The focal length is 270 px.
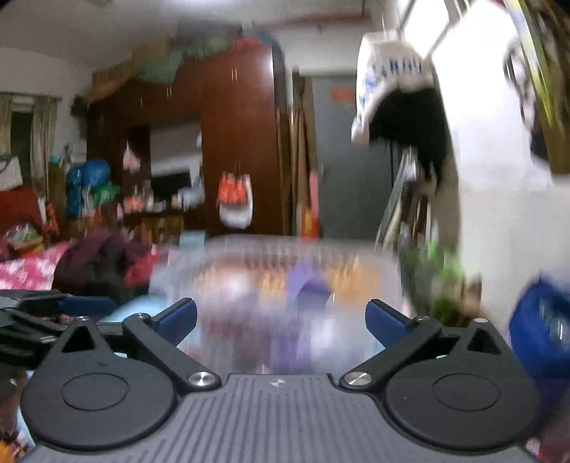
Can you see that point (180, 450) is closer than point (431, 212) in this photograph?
Yes

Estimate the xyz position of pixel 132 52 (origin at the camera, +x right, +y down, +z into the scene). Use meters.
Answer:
(-1.916, -2.372, 2.345)

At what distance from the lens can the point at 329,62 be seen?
8.223 ft

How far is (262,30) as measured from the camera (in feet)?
7.992

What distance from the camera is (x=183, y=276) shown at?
31.1 cm

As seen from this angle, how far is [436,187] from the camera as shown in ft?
4.014

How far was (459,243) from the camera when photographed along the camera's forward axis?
3.317ft

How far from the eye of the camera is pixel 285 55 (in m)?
2.589

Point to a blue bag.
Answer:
(542, 328)

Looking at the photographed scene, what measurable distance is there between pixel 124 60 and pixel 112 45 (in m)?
0.318

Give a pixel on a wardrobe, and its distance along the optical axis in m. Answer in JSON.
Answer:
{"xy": [235, 142], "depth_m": 2.404}

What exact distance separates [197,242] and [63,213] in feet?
6.756

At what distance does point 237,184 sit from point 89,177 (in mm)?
1899

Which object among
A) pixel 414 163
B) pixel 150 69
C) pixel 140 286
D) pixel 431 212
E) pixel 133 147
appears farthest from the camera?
pixel 133 147

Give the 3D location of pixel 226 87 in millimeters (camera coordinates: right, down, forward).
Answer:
(-554, -1497, 2284)

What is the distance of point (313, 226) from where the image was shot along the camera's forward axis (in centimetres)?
263.4

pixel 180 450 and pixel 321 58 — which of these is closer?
pixel 180 450

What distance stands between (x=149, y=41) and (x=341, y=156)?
2749 millimetres

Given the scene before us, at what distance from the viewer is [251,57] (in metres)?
2.166

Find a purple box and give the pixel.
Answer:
(310, 285)
